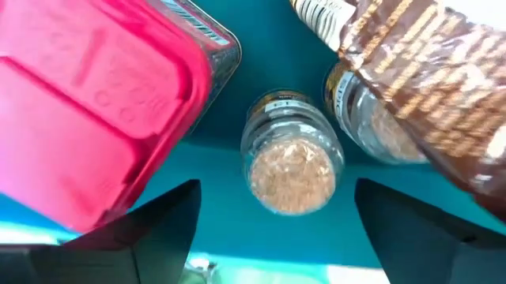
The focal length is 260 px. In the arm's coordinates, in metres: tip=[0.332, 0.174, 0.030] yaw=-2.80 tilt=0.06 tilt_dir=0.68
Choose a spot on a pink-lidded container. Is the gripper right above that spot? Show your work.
Pink-lidded container: at (87, 102)
Where the gripper would land: (278, 188)
Gap right in the image ~ -0.045 m
Gap up in the image ~ 0.046 m
Image right, in the arm's axes = (cos(yaw), sin(yaw)) = (cos(-2.80), sin(-2.80)) = (-0.942, -0.335)
Image up, in the arm's axes = (-sin(yaw), cos(yaw)) = (0.335, -0.942)
Move = gap right * image right + gap up * image up = -0.045 * (-0.942, -0.335) + 0.046 * (0.335, -0.942) = (0.058, -0.028) m
Goal = tip + move = (0.332, 0.174) + (0.058, -0.028) = (0.390, 0.146) m
Length of the move = sqrt(0.058**2 + (-0.028)**2) = 0.064 m
Lined up (within 0.02 m)? 0.064 >= 0.02, so no
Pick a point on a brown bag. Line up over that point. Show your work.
Brown bag: at (418, 71)
Where the gripper would land: (278, 188)
Gap right in the image ~ 0.034 m
Gap up in the image ~ 0.051 m
Image right, in the arm's axes = (cos(yaw), sin(yaw)) = (cos(-2.80), sin(-2.80)) = (-0.942, -0.335)
Image up, in the arm's axes = (-sin(yaw), cos(yaw)) = (0.335, -0.942)
Move = gap right * image right + gap up * image up = 0.034 * (-0.942, -0.335) + 0.051 * (0.335, -0.942) = (-0.015, -0.059) m
Goal = tip + move = (0.332, 0.174) + (-0.015, -0.059) = (0.317, 0.115) m
Length of the move = sqrt((-0.015)**2 + (-0.059)**2) = 0.061 m
Lined up before moving (within 0.02 m)? 0.061 >= 0.02, so no
